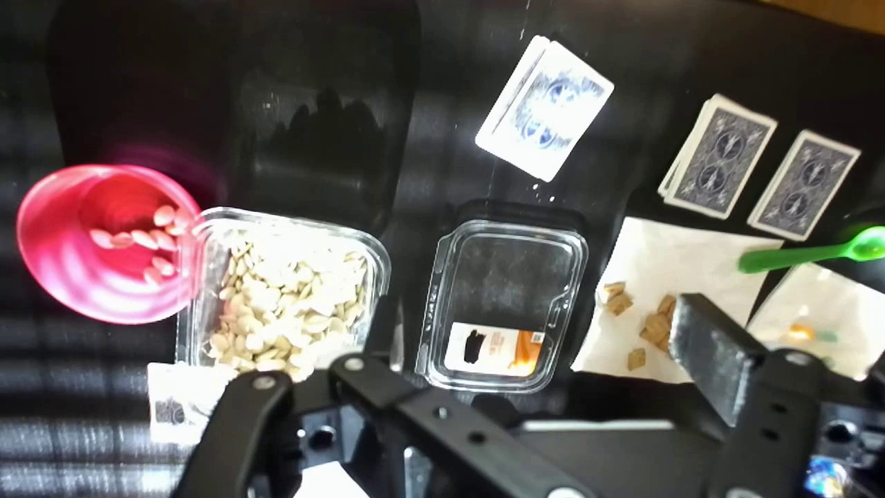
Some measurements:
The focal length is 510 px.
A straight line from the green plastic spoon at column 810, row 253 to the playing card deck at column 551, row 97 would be 0.273 metres long.
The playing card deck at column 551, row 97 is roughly 0.075 metres across.
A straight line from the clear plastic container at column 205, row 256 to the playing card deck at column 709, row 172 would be 0.409 metres long.
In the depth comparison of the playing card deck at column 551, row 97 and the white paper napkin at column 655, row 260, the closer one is the playing card deck.
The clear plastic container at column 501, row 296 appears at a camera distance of 0.455 metres.
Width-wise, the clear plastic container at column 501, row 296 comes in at 0.135 metres.
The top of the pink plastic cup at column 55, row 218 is 0.044 metres above the table.
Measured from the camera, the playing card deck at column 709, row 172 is 0.434 metres away.
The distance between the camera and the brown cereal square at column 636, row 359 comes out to 0.499 metres.
